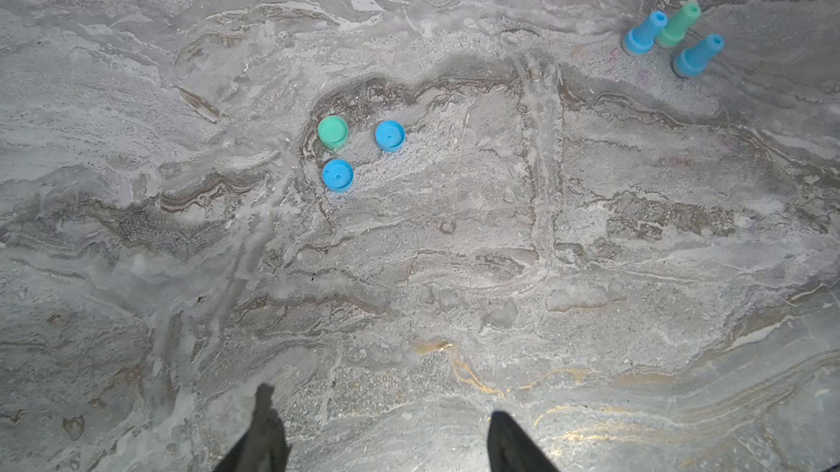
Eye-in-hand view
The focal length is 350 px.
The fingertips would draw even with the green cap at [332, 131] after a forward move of 250 millimetres.
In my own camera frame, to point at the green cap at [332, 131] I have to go up.
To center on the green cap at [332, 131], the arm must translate left.
